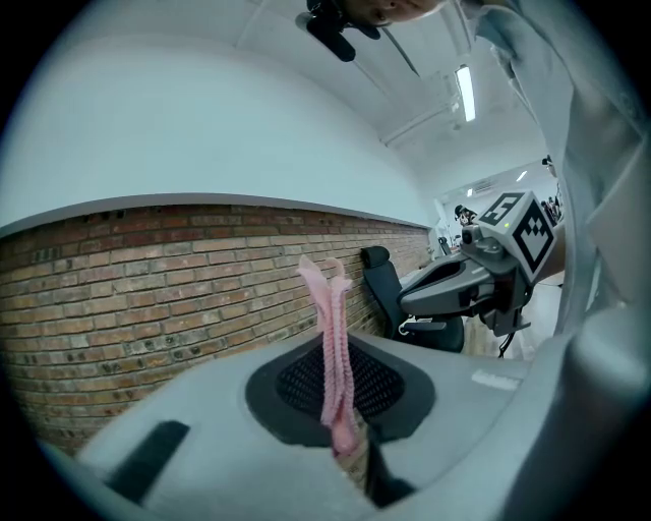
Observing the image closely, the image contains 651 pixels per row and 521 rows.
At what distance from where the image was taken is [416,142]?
95.86 inches

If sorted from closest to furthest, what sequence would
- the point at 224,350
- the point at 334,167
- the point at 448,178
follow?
the point at 224,350, the point at 334,167, the point at 448,178

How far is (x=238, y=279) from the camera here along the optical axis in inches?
24.55

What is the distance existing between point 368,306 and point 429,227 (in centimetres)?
275.2

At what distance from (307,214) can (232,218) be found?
0.453 meters

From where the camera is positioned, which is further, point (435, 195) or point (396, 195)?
point (435, 195)

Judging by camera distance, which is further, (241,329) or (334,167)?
(334,167)

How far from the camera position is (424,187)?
329.4cm

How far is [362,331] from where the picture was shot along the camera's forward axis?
3.582ft

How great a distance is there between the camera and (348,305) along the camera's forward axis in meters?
1.040

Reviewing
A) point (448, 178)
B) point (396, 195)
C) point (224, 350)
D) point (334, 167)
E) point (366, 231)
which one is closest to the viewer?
point (224, 350)

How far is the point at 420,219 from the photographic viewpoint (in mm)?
2388

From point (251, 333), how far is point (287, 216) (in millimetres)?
638

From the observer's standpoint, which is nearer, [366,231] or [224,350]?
[224,350]

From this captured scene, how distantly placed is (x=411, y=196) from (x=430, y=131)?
159.7 cm

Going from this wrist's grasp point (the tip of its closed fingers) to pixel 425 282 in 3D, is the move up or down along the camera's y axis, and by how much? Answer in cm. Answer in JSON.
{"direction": "up", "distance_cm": 2.2}

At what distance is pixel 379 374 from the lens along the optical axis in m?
0.063

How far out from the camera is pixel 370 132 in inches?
69.48

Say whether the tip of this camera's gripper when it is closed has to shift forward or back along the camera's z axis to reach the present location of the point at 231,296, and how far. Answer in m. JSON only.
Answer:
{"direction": "forward", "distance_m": 0.479}

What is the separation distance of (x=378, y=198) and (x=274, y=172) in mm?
1038

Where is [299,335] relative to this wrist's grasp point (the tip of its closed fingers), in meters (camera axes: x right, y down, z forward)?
(-0.161, 0.358, 0.652)

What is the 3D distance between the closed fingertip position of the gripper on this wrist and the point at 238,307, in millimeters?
654

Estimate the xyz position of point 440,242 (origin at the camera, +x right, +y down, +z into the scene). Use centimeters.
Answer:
(249.7, -34.9, 295.1)

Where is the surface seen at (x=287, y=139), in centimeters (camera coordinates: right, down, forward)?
(-24.4, -70.7, 76.5)

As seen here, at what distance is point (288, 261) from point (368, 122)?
250.2 cm

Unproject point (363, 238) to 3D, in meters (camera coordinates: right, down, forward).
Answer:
(0.310, -0.174, 1.319)

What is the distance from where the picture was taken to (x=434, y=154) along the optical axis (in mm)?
2713
